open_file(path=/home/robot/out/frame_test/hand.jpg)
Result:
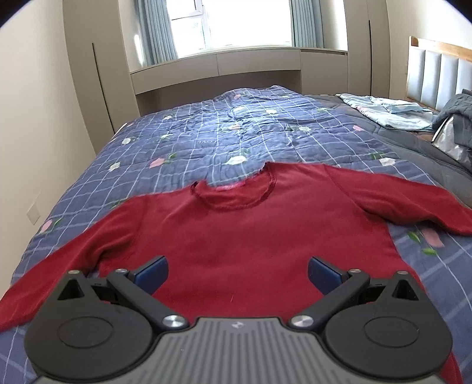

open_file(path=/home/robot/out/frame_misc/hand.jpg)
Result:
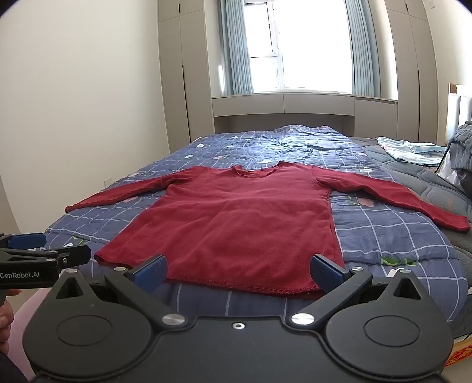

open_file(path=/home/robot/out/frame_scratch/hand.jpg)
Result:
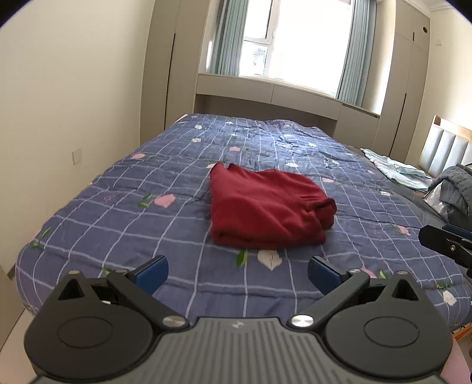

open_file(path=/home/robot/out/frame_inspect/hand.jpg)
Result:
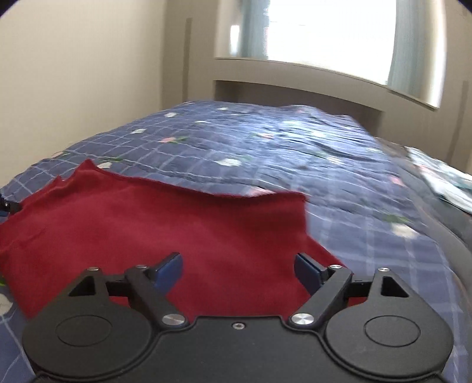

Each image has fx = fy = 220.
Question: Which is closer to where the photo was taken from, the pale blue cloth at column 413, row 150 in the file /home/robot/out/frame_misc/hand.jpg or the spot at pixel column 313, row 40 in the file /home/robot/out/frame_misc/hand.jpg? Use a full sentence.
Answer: Comparing the pale blue cloth at column 413, row 150 in the file /home/robot/out/frame_misc/hand.jpg and the spot at pixel column 313, row 40 in the file /home/robot/out/frame_misc/hand.jpg, the smaller distance from the camera belongs to the pale blue cloth at column 413, row 150 in the file /home/robot/out/frame_misc/hand.jpg.

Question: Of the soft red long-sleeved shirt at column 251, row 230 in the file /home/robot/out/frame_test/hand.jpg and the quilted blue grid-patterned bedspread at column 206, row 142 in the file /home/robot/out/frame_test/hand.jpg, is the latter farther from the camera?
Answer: yes

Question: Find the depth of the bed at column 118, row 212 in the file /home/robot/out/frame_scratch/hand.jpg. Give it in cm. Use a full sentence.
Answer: The distance from the camera to the bed at column 118, row 212 in the file /home/robot/out/frame_scratch/hand.jpg is 36.9 centimeters.

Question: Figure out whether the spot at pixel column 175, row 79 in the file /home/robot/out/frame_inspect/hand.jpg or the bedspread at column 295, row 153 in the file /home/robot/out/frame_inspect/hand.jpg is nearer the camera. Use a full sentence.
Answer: When the bedspread at column 295, row 153 in the file /home/robot/out/frame_inspect/hand.jpg and the spot at pixel column 175, row 79 in the file /home/robot/out/frame_inspect/hand.jpg are compared by distance to the camera, the closer is the bedspread at column 295, row 153 in the file /home/robot/out/frame_inspect/hand.jpg.

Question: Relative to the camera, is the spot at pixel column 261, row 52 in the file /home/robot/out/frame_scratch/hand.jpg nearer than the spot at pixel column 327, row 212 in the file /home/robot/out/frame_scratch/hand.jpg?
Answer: no

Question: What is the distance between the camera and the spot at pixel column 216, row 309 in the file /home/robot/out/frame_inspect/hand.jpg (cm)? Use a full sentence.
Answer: The spot at pixel column 216, row 309 in the file /home/robot/out/frame_inspect/hand.jpg lies at roughly 17.1 centimeters from the camera.

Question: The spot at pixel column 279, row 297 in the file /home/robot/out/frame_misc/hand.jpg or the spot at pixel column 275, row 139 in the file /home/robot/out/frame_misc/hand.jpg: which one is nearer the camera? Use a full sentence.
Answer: Measured from the camera, the closer of the spot at pixel column 279, row 297 in the file /home/robot/out/frame_misc/hand.jpg and the spot at pixel column 275, row 139 in the file /home/robot/out/frame_misc/hand.jpg is the spot at pixel column 279, row 297 in the file /home/robot/out/frame_misc/hand.jpg.

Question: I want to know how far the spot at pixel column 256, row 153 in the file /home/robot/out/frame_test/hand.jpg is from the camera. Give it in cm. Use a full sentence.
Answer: Measured from the camera, the spot at pixel column 256, row 153 in the file /home/robot/out/frame_test/hand.jpg is 51.6 centimeters away.

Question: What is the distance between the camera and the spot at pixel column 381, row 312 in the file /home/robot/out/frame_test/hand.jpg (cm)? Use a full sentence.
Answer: The camera is separated from the spot at pixel column 381, row 312 in the file /home/robot/out/frame_test/hand.jpg by 5.5 centimeters.

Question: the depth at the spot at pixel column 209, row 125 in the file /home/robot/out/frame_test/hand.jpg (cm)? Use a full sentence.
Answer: The spot at pixel column 209, row 125 in the file /home/robot/out/frame_test/hand.jpg has a depth from the camera of 78.9 centimeters.

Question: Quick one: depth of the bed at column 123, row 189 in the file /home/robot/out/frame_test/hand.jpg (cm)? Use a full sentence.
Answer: The scene depth at the bed at column 123, row 189 in the file /home/robot/out/frame_test/hand.jpg is 47.0 centimeters.

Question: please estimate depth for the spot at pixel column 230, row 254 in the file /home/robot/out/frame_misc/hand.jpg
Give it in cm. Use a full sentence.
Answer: The spot at pixel column 230, row 254 in the file /home/robot/out/frame_misc/hand.jpg is at a depth of 30.1 centimeters.

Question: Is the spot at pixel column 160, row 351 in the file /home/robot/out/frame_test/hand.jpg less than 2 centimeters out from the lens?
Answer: no

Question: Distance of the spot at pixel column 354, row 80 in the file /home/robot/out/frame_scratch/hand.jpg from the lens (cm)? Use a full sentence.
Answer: The spot at pixel column 354, row 80 in the file /home/robot/out/frame_scratch/hand.jpg appears at a camera distance of 199.4 centimeters.

